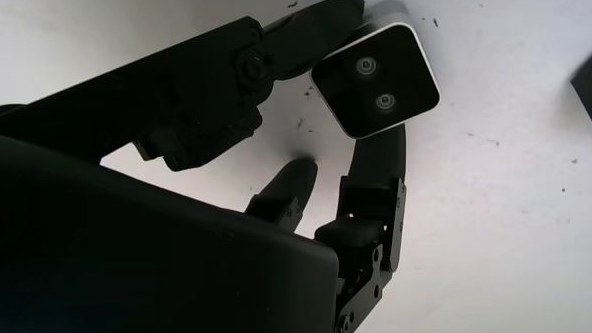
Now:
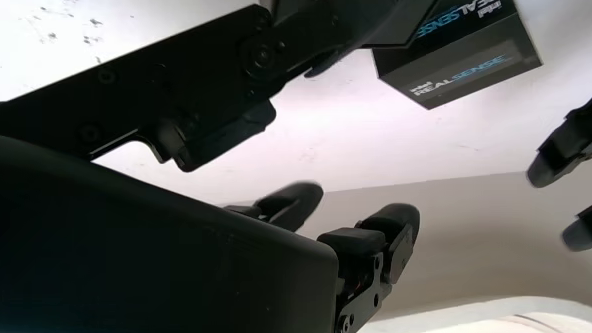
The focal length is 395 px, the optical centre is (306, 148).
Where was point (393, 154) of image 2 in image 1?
[524, 326]
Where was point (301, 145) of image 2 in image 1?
[431, 287]
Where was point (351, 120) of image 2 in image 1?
[516, 271]
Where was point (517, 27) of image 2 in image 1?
out of view
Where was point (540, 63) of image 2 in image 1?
out of view
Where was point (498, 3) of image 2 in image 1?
out of view
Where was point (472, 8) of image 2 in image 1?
out of view
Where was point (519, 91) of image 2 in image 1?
out of view
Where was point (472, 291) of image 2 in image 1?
out of view
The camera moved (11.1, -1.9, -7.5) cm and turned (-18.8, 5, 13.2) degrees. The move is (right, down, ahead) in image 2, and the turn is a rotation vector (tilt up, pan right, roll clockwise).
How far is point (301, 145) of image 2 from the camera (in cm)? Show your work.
In image 1: (431, 287)
Lens distortion: small
Without the rotation = (431, 287) rotated by (18.8, -5, -13.2) degrees = (401, 126)
Disparity in x = 401 - 301 = 100 px
Pixels from centre = 401 - 306 = 95 px
Depth = (focal length * move right - pixels from centre * move ahead) / disparity = (395 * 11.1 - 95 * (-7.5)) / 100 = (4384.5 - (-712.5)) / 100 = 5097 / 100 = 51.0 cm
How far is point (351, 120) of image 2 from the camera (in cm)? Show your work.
In image 1: (516, 271)
Lens distortion: small
Without the rotation = (516, 271) rotated by (18.8, -5, -13.2) degrees = (475, 93)
Disparity in x = 475 - 351 = 124 px
Pixels from centre = 475 - 306 = 169 px
Depth = (focal length * move right - pixels from centre * move ahead) / disparity = (395 * 11.1 - 169 * (-7.5)) / 124 = (4384.5 - (-1267.5)) / 124 = 5652 / 124 = 45.6 cm
